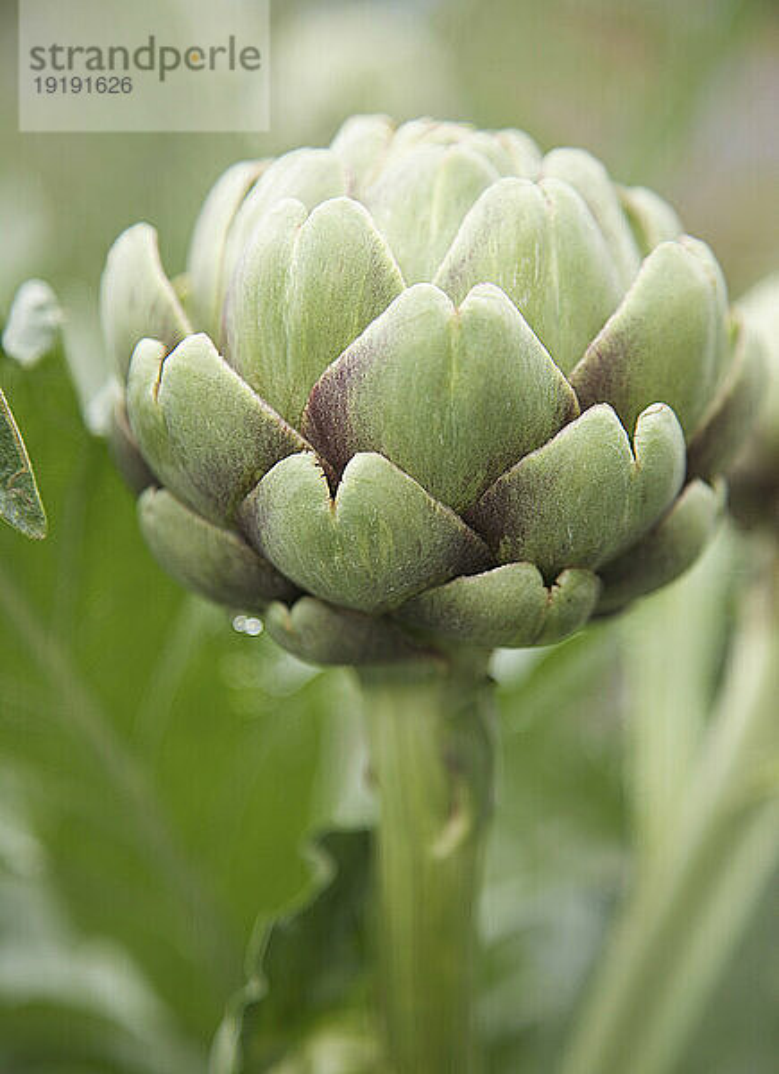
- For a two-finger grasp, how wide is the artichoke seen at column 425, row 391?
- 10.1 cm
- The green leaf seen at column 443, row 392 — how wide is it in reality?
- 3.9 cm
